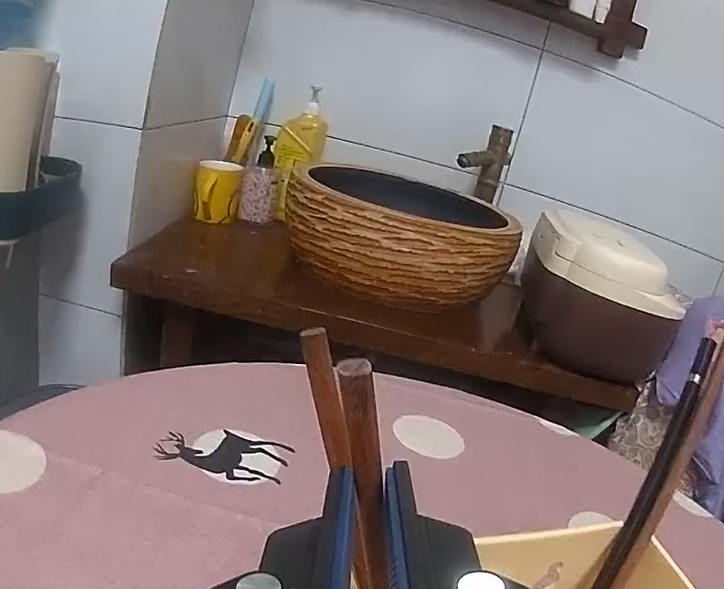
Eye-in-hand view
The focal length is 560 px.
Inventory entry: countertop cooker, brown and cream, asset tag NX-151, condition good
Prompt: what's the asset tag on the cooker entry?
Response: NX-151

Prompt: What's the z-distance of the rice cooker at (605, 290) from the camera?
Response: roughly 68.7 cm

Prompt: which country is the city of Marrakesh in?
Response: Morocco

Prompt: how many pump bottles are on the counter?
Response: Two pump bottles

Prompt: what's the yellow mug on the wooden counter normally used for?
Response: It's normally used for holding drinks.

Prompt: Give the depth of the woven basin at (406, 237) relative to the camera.
Response: roughly 74.0 cm

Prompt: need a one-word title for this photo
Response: Washstand

Prompt: Compute the depth of the cream perforated utensil holder at (597, 541) in camera coordinates.
Response: roughly 21.1 cm

Prompt: Tell me the distance from the camera to pixel (671, 527).
Response: roughly 45.8 cm

